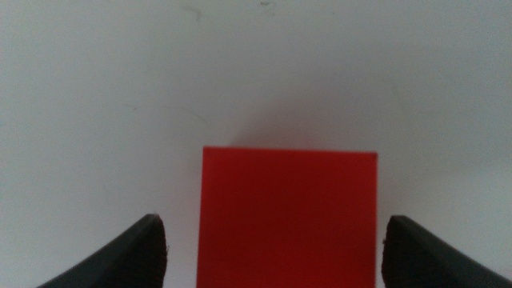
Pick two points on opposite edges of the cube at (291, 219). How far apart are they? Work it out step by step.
True span ≈ 5.2 cm
Edge pixels: (200, 217), (376, 222)
Apparent span = √((376 − 200)² + (222 − 217)²) = 176 px
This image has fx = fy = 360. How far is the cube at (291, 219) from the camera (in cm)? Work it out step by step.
Depth = focal length × true span ÷ apparent span = 360 × 5.2 ÷ 176 = 10.6 cm
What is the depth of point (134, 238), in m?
0.10
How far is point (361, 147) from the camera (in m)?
0.16
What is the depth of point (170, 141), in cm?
15.7
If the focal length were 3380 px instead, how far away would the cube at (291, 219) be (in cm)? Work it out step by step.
Depth = focal length × true span ÷ apparent span = 3380 × 5.2 ÷ 176 = 99.9 cm
